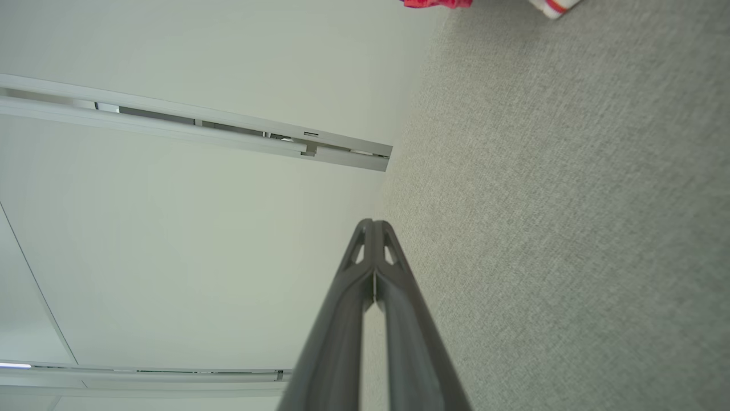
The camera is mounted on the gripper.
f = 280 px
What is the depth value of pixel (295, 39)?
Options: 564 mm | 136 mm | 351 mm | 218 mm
564 mm
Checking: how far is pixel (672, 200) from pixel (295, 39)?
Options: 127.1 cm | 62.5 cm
62.5 cm
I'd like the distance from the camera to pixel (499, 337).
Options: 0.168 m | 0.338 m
0.168 m
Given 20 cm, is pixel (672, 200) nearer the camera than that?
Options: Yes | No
Yes
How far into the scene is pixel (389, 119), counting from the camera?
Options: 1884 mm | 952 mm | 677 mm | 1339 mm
677 mm
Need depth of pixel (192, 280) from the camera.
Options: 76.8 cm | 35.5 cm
76.8 cm
